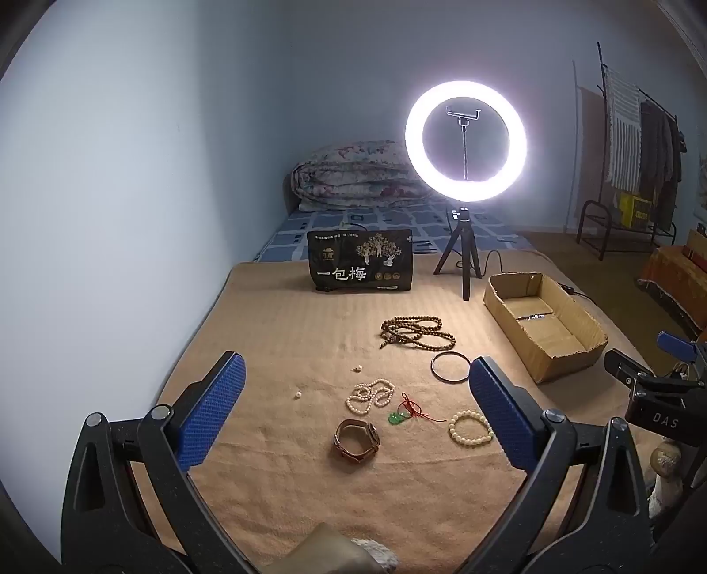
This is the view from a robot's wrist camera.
how far is the point at (248, 102) from the point at (364, 101) in real life
Tell me briefly.
Best guess: 34.6 inches.
Straight-line distance, the point at (523, 96) to the point at (514, 337)? Tell me briefly.
Around 76.5 inches.
Estimate depth: the point at (364, 101). Answer in a sentence.
It's about 55.0 inches away.
